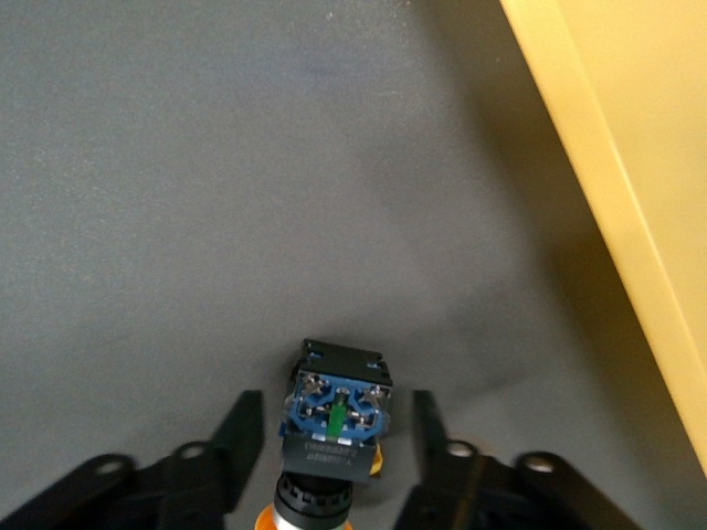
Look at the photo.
| camera depth of the point at column 572, row 221 (cm) | 16.6 |
| distant one of the yellow-capped button at column 335, row 414, the point at column 408, row 501 | yellow-capped button at column 335, row 414 |
| camera depth of the yellow tray at column 646, row 166 (cm) | 16.1 |
| camera proximity the point at column 685, row 364 vs the point at column 687, row 273 | point at column 685, row 364 |
